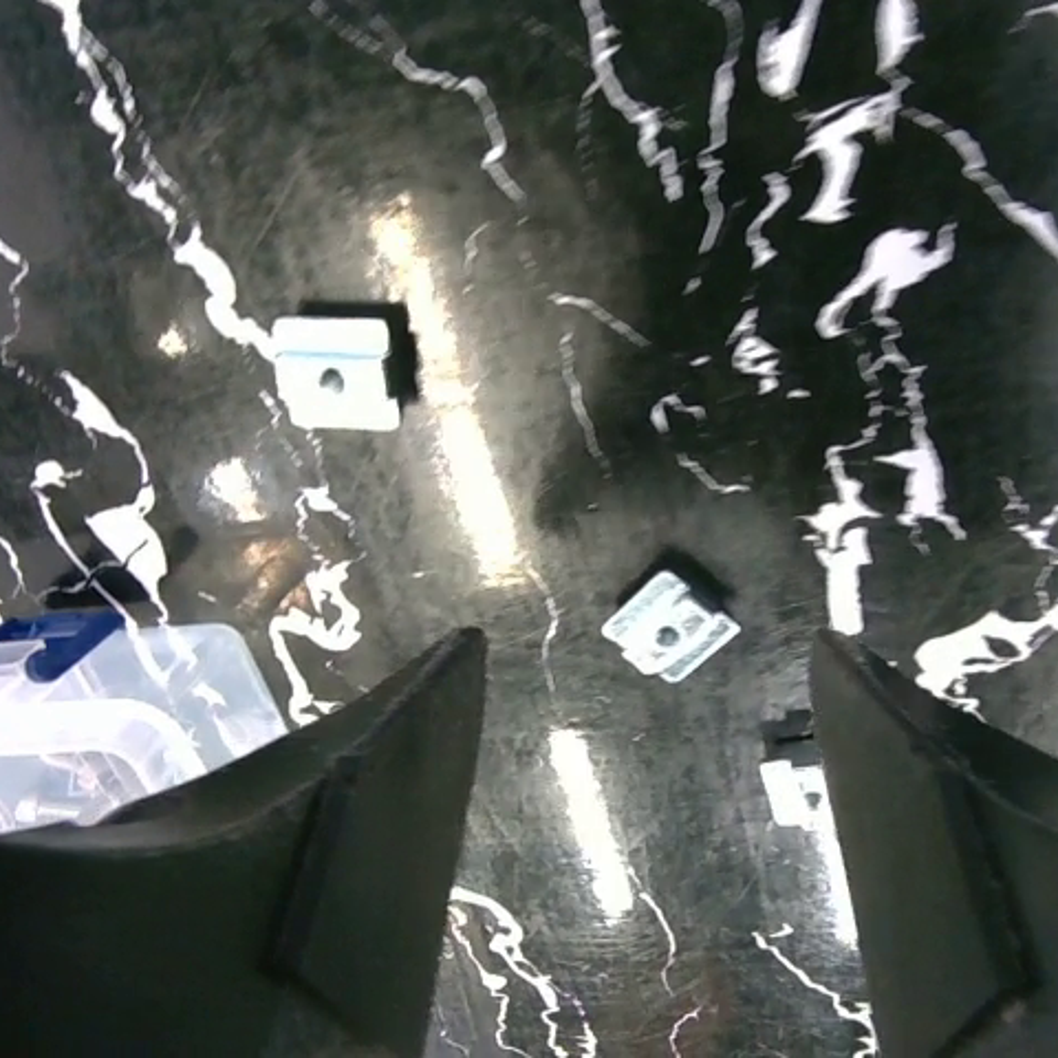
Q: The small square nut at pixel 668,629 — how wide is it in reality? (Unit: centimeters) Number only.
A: 1.9
